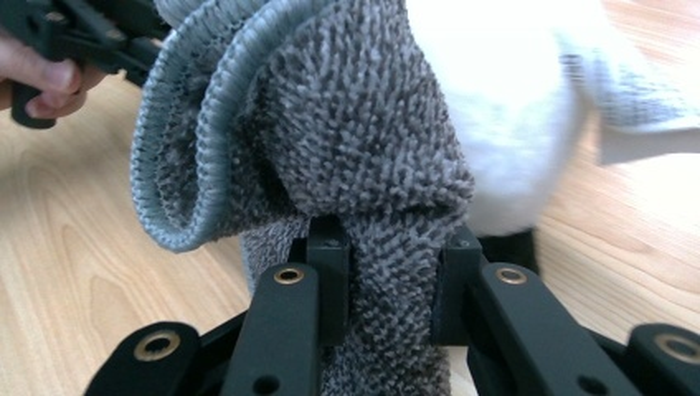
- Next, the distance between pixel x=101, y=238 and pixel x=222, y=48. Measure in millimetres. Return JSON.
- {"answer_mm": 229}
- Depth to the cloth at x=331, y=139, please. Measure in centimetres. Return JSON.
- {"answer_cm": 7}
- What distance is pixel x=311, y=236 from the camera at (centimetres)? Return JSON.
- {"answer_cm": 8}
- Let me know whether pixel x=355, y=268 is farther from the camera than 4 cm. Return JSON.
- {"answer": true}
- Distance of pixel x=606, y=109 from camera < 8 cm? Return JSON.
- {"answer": false}
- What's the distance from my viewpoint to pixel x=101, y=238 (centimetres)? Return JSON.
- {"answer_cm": 24}
